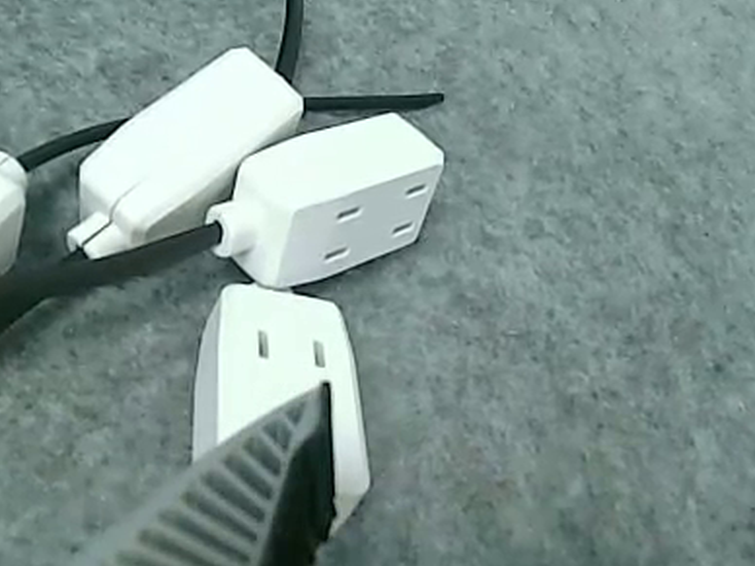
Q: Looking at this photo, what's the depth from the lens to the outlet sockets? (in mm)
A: 184 mm from the camera.
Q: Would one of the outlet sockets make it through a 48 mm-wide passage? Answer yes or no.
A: yes
